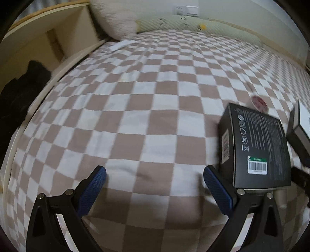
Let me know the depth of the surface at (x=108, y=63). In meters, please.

0.275 m

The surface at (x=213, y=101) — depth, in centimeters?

17.4 cm

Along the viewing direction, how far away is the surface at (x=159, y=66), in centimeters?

24.0 cm

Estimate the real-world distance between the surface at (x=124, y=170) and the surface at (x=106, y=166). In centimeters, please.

2.5 cm

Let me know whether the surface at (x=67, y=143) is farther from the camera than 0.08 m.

yes

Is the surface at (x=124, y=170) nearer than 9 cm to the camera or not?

no

